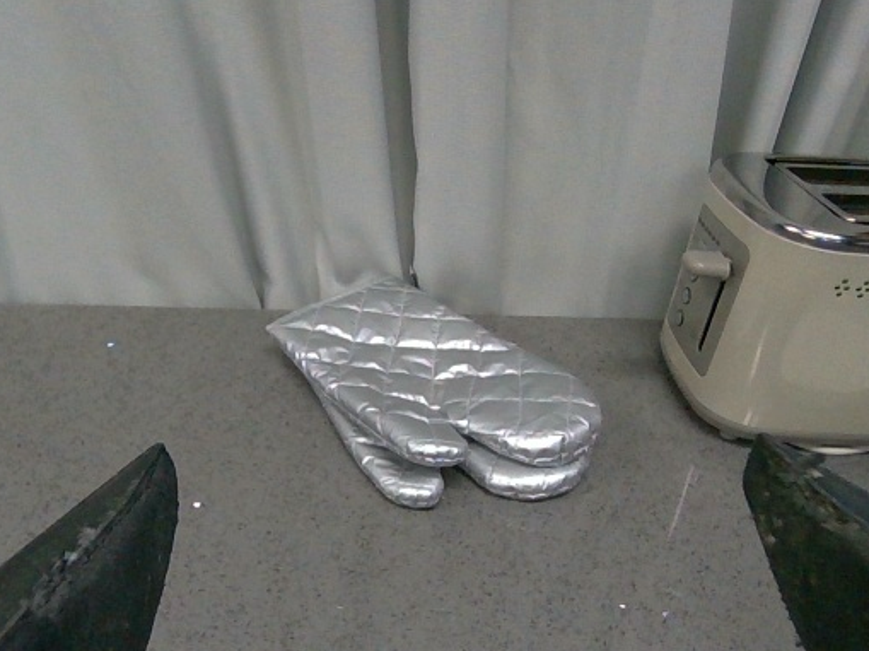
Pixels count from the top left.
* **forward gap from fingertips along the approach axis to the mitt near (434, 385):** 36.8 cm
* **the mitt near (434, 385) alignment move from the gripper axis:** 2.7 cm right, then 23.7 cm down
